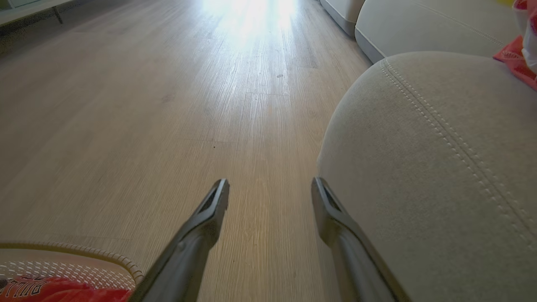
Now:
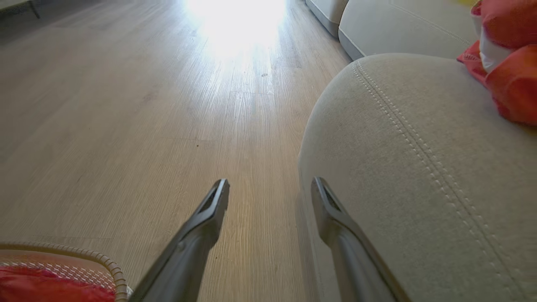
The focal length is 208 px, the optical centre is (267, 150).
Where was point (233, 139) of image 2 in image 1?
[250, 140]
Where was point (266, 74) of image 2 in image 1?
[281, 74]
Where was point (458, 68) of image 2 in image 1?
[497, 66]
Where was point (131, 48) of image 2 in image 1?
[149, 50]
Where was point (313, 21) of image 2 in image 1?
[328, 21]
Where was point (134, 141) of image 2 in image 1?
[152, 142]
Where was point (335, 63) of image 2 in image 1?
[351, 62]
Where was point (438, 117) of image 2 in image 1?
[483, 119]
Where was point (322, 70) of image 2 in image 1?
[338, 70]
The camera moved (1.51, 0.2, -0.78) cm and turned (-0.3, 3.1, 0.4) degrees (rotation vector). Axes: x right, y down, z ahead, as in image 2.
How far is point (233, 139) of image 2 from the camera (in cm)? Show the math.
In image 1: (250, 140)
Lens distortion: small
Corrected for the turn = (250, 140) rotated by (0.3, -3.1, -0.4) degrees = (239, 139)
Parallax in x = 239 - 233 = 6 px, too small to triangulate
Depth by eye ≈ 64.1 cm
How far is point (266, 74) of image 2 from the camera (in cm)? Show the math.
In image 1: (281, 74)
Lens distortion: small
Corrected for the turn = (281, 74) rotated by (0.3, -3.1, -0.4) degrees = (269, 73)
Parallax in x = 269 - 266 = 3 px, too small to triangulate
Depth by eye ≈ 97.6 cm
